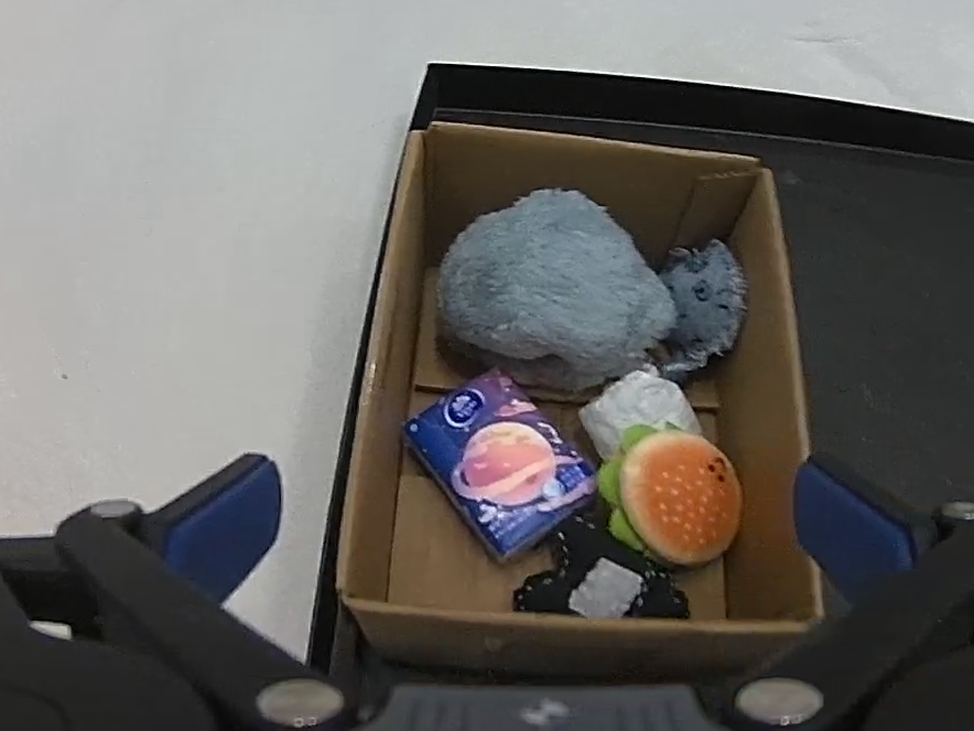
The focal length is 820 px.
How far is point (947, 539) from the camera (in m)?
0.09
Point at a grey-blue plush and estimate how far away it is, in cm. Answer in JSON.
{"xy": [552, 303], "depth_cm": 31.5}
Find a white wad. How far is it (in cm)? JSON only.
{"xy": [640, 414], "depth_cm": 33.3}
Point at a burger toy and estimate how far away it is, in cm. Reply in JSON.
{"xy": [677, 502], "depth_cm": 29.6}
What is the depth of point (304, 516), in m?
0.34
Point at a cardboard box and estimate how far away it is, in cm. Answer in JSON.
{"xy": [790, 372], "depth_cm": 28.5}
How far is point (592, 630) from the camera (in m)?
0.23
